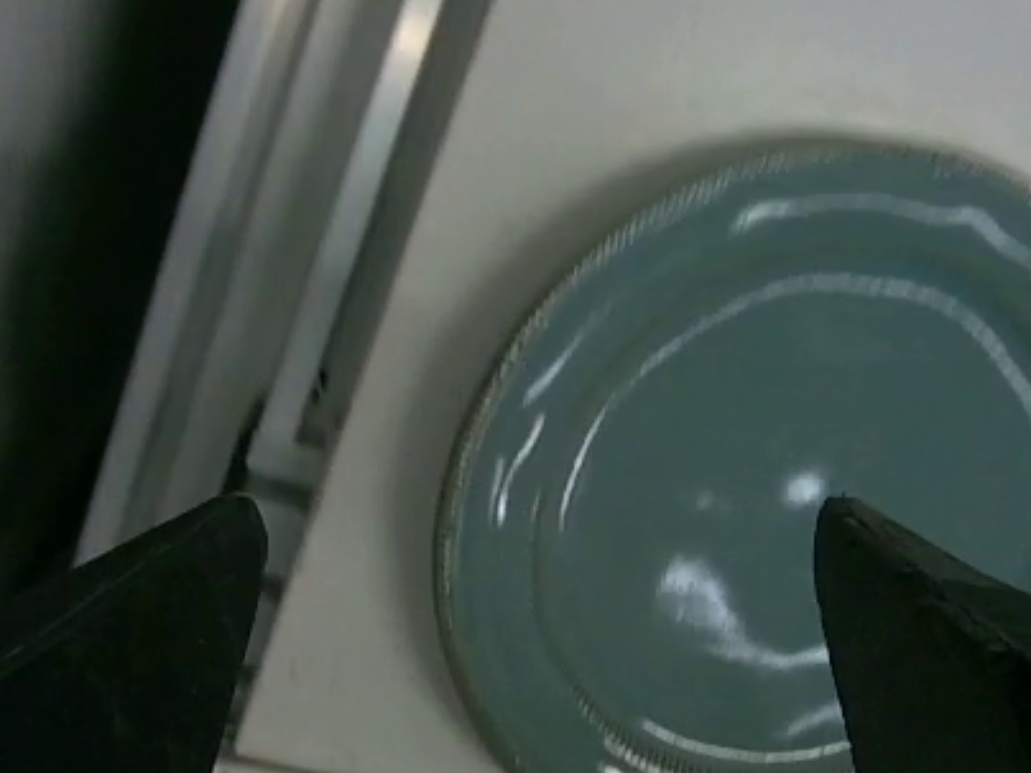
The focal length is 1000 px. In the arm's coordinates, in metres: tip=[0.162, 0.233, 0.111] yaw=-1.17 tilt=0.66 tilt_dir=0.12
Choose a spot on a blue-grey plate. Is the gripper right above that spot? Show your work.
Blue-grey plate: at (879, 322)
Spot straight below the gripper: (456, 363)
Gap right in the picture ≈ 0.118 m
Gap up in the picture ≈ 0.007 m
Picture right, in the arm's axes = (cos(yaw), sin(yaw)) = (cos(-1.17), sin(-1.17)) = (0.390, -0.921)
Picture up, in the arm's axes = (-sin(yaw), cos(yaw)) = (0.921, 0.390)
Move = gap right · picture right + gap up · picture up = 0.118 · (0.390, -0.921) + 0.007 · (0.921, 0.390) = (0.052, -0.106) m
New position = tip + move = (0.162, 0.233) + (0.052, -0.106) = (0.214, 0.127) m
Distance to move = √(0.052² + (-0.106)²) = 0.118 m
Lined up (within 0.02 m)? 0.118 ≥ 0.02, so no
